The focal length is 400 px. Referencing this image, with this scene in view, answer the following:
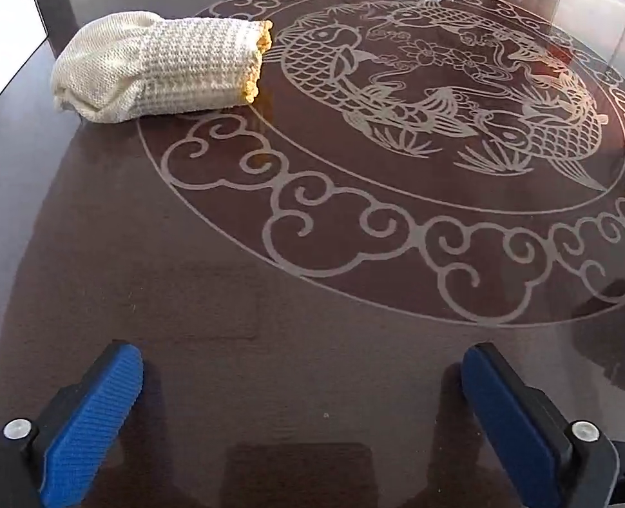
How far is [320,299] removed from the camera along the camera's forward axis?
126mm

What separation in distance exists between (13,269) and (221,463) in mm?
111

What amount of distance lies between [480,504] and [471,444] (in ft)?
0.06

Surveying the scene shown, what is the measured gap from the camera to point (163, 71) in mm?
148

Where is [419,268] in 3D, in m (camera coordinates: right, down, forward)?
(0.037, 0.005, 0.132)

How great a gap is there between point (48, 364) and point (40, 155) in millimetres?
112

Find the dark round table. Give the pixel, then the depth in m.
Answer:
[308,302], 0.125 m

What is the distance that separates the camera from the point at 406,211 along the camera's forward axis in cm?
14.5

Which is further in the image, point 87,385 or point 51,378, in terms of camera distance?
point 51,378

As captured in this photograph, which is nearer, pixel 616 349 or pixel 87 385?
pixel 87 385

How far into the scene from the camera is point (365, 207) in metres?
0.14

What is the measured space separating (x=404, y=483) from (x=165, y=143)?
16.0cm

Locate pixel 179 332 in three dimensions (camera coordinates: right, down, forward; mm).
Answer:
(-42, 25, 118)

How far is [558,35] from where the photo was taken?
0.26m

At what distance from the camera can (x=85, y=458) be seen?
69 mm

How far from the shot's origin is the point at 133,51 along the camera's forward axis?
0.14m

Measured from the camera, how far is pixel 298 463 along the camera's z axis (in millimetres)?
99

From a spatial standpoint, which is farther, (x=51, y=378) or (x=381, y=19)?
(x=381, y=19)
